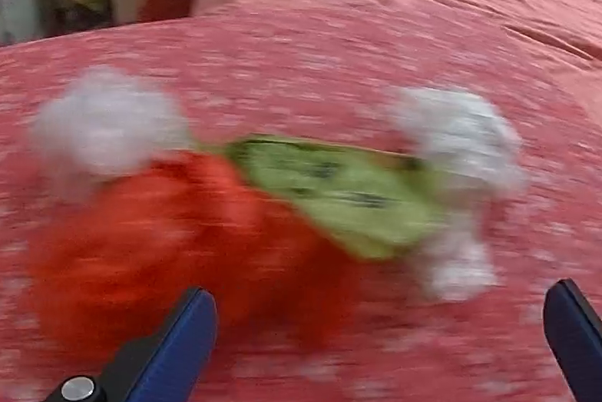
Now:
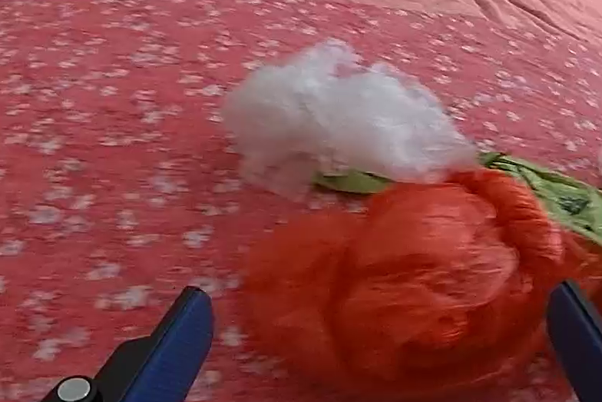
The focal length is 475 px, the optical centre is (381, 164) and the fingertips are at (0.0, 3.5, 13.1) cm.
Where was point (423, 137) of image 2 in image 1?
[140, 136]
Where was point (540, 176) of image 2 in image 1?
[299, 148]
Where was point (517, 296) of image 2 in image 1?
[198, 264]
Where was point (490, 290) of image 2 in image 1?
[160, 260]
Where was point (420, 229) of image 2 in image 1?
[111, 217]
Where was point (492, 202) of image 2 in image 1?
[189, 182]
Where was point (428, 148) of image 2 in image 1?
[138, 145]
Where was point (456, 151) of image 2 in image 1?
[165, 142]
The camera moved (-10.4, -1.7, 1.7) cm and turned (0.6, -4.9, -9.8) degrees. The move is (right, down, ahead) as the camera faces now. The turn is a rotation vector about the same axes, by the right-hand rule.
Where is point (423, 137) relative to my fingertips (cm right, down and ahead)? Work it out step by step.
Match in image 1: (140, 136)
Lens distortion: too large to triangulate
Depth by eye ≈ 17.8 cm
Right of the camera = (x − centre x) × depth / focal length = (423 − 381) × 17.8 / 475 = 1.6 cm
Down from the camera = (y − centre y) × depth / focal length = (137 − 164) × 17.8 / 475 = -1.0 cm
Offset = (right, down, depth) − fingertips = (1.6, -1.0, 17.8) − (0.0, 3.5, 13.1) = (1.6, -4.5, 4.7) cm
Between the fingers? no
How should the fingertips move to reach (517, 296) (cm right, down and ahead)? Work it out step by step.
Match in image 1: (198, 264)
Lens distortion: too large to triangulate
Depth by eye ≈ 14.7 cm
Right of the camera ≈ 4.5 cm
Down from the camera ≈ 4.3 cm
Offset = (right, down, depth) − fingertips = (4.5, 4.3, 14.7) − (0.0, 3.5, 13.1) = (4.5, 0.8, 1.6) cm
Between the fingers? maybe
